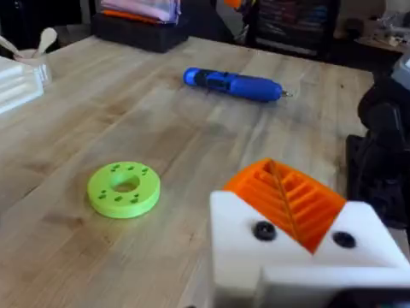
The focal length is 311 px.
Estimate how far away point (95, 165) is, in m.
0.446
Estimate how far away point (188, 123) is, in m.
0.563
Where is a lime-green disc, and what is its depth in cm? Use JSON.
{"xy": [124, 188], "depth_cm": 40.5}
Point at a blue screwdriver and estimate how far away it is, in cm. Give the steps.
Location: (232, 84)
Opposite edges: (232, 96), (237, 73)
Span in the image = sqrt((237 - 232)^2 + (96 - 73)^2) = 24 px
Real span ≈ 4.8 cm
Depth = focal length * real span / span in the image = 311 * 4.8 / 24 = 62.2 cm
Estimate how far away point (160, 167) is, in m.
0.454
